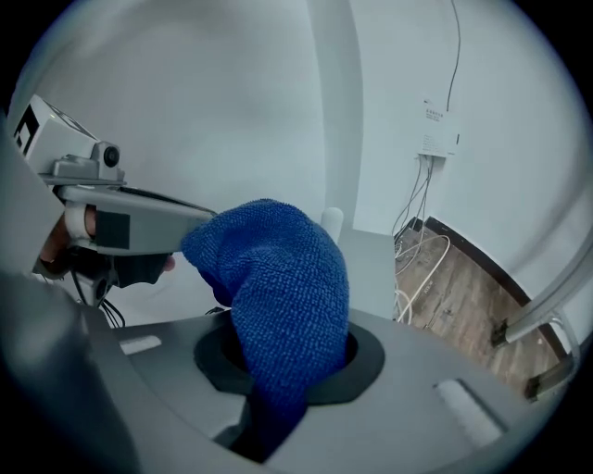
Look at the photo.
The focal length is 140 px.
The image puts the cloth at x=277, y=277 at a depth of 57 mm.
The image puts point x=318, y=290 at a depth of 57 mm.
The image puts point x=347, y=132 at a depth of 230 mm.
The image puts point x=181, y=304 at a depth of 307 mm.
